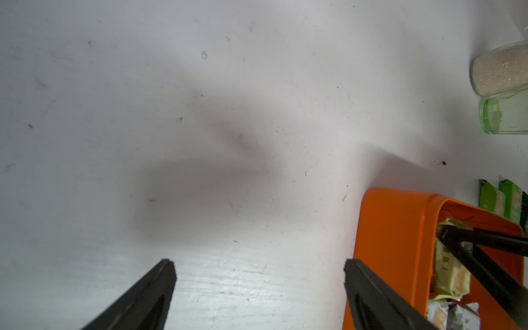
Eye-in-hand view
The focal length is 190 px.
<question>Which way should the end effector shift to line up with the pale yellow packet near 451,275, left or right? Tell me briefly.</question>
<answer>Easy: right.</answer>
<question>How far must the jaws travel forward to reach the level of the pale yellow packet near 451,275? [centimeters] Round it. Tell me briefly.</question>
<answer>Approx. 4cm.</answer>
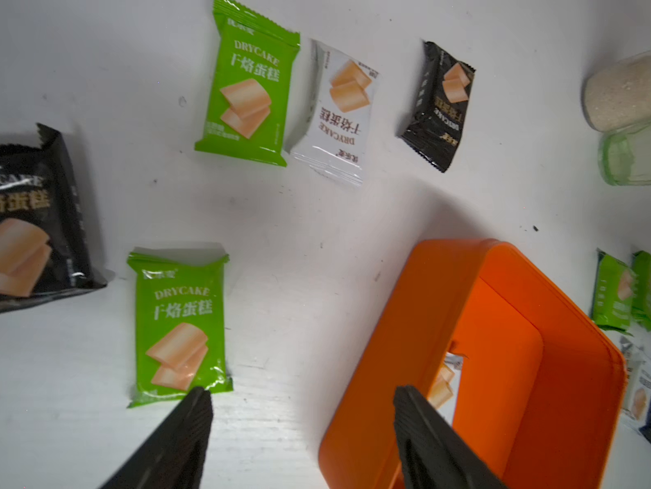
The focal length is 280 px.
<question>Which way should the end effector shift to line up with the white cookie packet near 332,146, left or right? Tell me briefly.</question>
<answer>Easy: right.</answer>
<question>How far must the jaws travel forward to reach the level of the glossy green packet near 613,296? [centimeters] Round it. Tell me briefly.</question>
<answer>Approx. 17cm.</answer>
